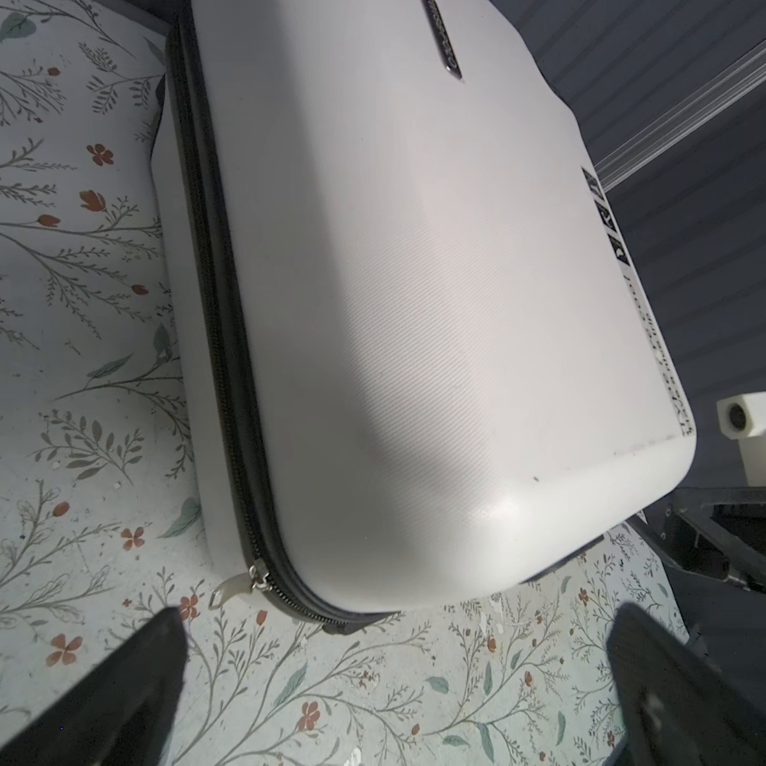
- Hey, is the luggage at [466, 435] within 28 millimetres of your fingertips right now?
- No.
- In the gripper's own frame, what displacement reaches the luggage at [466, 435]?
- Right: 21 millimetres, up: 21 millimetres, forward: 41 millimetres.
